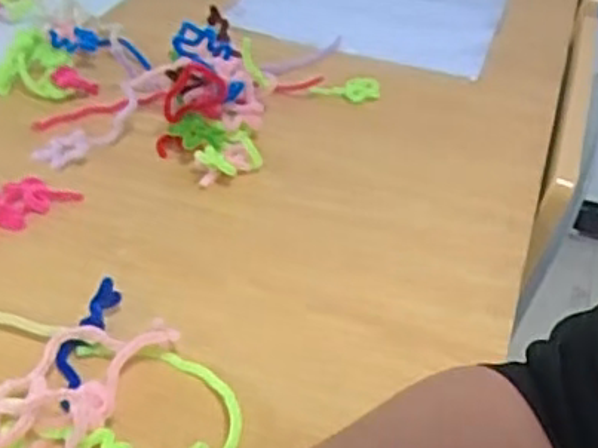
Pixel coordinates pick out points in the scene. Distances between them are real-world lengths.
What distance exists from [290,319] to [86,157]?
0.896 feet

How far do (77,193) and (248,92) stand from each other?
0.202 meters

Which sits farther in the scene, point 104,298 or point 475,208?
point 475,208

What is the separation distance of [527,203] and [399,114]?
7.49 inches

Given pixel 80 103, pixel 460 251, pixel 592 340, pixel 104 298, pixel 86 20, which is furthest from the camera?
pixel 86 20

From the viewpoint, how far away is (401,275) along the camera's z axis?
2.095 feet

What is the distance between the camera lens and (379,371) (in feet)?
1.757

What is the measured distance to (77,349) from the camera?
21.32 inches

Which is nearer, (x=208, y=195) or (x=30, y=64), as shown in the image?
(x=208, y=195)

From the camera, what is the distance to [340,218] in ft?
2.298

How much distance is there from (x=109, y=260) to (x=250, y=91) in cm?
26.1

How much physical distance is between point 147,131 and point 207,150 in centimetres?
10.2

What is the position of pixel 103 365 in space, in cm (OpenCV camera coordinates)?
(-12.7, 9.2, 54.5)

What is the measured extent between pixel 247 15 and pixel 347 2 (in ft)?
0.508

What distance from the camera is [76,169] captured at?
28.93 inches

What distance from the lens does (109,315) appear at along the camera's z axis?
58.5 cm

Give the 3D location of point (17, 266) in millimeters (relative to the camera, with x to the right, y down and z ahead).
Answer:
(-207, 31, 618)

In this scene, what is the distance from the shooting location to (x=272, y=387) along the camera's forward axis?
53.1cm

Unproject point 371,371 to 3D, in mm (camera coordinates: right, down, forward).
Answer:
(46, 94, 534)

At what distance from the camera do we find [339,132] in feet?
2.709

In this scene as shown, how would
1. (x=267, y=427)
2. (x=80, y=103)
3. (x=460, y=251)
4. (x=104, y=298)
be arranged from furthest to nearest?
1. (x=80, y=103)
2. (x=460, y=251)
3. (x=104, y=298)
4. (x=267, y=427)

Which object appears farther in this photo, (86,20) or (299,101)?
(86,20)

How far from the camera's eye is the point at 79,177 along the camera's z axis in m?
0.722
